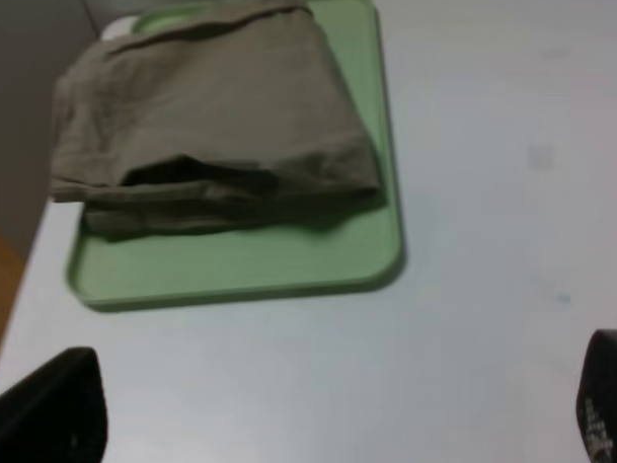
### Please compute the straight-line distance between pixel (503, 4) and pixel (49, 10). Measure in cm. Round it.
Around 52 cm, point to point.

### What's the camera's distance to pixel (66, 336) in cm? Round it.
It's roughly 46 cm from the lens.

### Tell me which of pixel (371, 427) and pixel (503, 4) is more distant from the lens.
Pixel (503, 4) is the farther one.

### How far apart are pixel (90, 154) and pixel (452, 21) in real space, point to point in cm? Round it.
~38 cm

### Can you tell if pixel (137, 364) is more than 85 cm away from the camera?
Nope.

